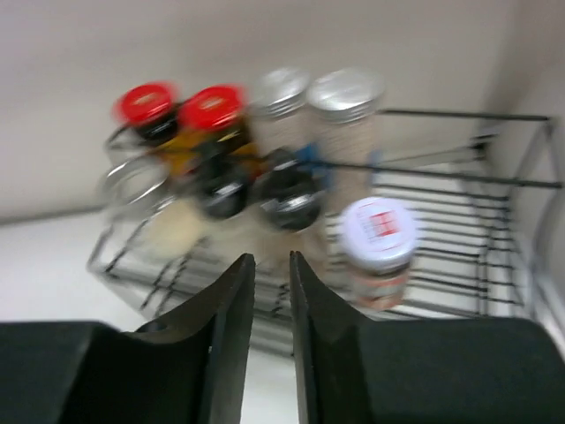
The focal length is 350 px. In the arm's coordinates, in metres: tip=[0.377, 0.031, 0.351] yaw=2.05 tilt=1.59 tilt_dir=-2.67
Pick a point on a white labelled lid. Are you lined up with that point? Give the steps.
White labelled lid: at (379, 239)
Going straight down, the gripper lands at: (334, 420)
Error right in the image ~ 0.059 m
Error up in the image ~ 0.070 m
Image right, in the arm's axes = (cos(yaw), sin(yaw)) = (cos(2.05), sin(2.05)) = (-0.461, 0.887)
Image up, in the arm's axes = (-sin(yaw), cos(yaw)) = (-0.887, -0.461)
Move = error right * image right + error up * image up = 0.059 * (-0.461, 0.887) + 0.070 * (-0.887, -0.461) = (-0.089, 0.020) m
New position = tip + move = (0.377, 0.031) + (-0.089, 0.020) = (0.288, 0.051) m
Distance to move = sqrt((-0.089)**2 + 0.020**2) = 0.091 m
Lined up (within 0.02 m)? 0.091 >= 0.02, so no
